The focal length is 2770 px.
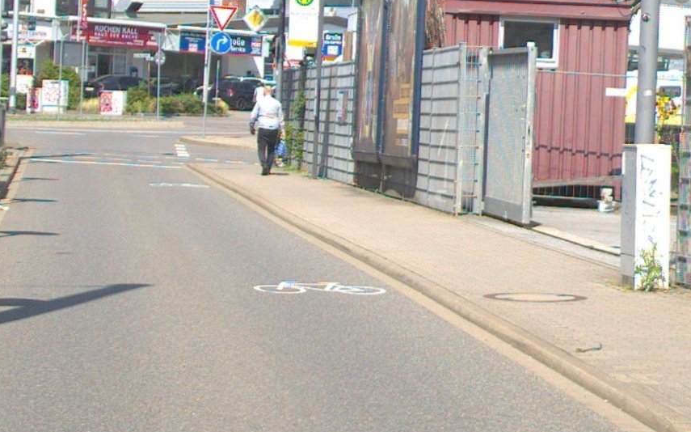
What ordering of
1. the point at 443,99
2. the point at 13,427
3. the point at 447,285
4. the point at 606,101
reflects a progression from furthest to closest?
the point at 606,101, the point at 443,99, the point at 447,285, the point at 13,427

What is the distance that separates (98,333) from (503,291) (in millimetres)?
4481

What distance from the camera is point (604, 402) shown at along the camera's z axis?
45.4 ft

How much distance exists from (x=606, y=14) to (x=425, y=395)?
27.2 meters

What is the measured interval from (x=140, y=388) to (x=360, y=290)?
7.35 meters

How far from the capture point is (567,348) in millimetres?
16094

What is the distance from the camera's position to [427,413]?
13.1 metres

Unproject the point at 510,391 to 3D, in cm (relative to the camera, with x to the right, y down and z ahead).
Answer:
(85, 89, 1417)

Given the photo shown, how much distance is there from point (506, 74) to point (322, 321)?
15759 mm

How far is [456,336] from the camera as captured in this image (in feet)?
57.2

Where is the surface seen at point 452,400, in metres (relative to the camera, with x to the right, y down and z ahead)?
(0.53, 0.91, 13.71)

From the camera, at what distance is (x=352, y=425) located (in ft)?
41.4

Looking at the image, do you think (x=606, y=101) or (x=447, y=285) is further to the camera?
(x=606, y=101)

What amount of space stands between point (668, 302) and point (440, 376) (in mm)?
4916

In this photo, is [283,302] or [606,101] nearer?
[283,302]

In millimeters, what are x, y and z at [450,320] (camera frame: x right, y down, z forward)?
(699, 691, 18377)

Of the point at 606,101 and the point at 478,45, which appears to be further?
the point at 606,101

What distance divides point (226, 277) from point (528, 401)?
834 cm

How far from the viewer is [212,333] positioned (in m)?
17.0

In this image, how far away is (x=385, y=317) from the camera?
18639 mm

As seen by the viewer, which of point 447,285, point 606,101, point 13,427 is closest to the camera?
point 13,427

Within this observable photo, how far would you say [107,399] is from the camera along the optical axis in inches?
525

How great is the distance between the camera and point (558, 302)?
1939cm
